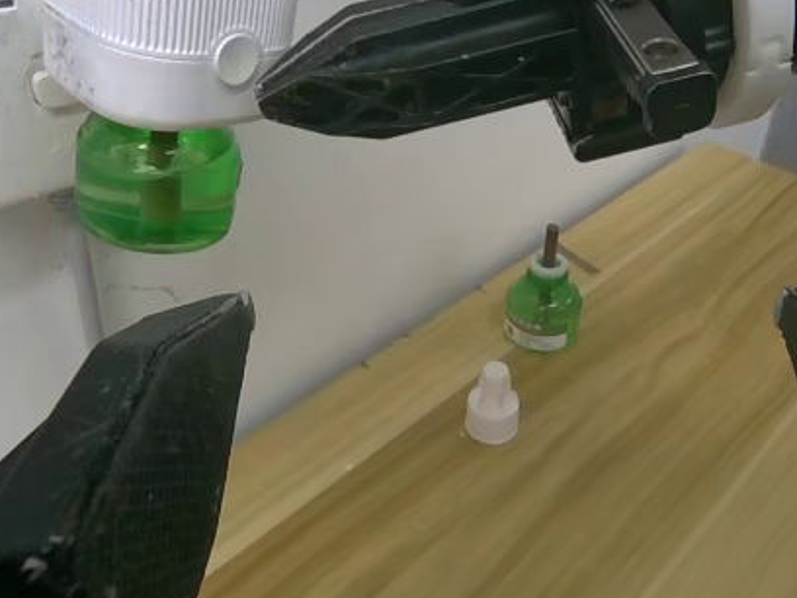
Which half, bottom or top, does the capless green bottle located at (542, 303) occupy after the frame is given a three-quarter turn anticlockwise?
A) top
B) bottom
-> B)
Which is nearer the left edge of the frame, the green liquid bottle located at (157, 180) or the capless green bottle located at (542, 303)?
A) the green liquid bottle
B) the capless green bottle
-> A)
If the arms must not cross, with one working from the image's left and the other from its right, which object goes to the right arm, the green liquid bottle located at (157, 180) or the loose white cap located at (491, 403)?
A) the green liquid bottle
B) the loose white cap
-> B)
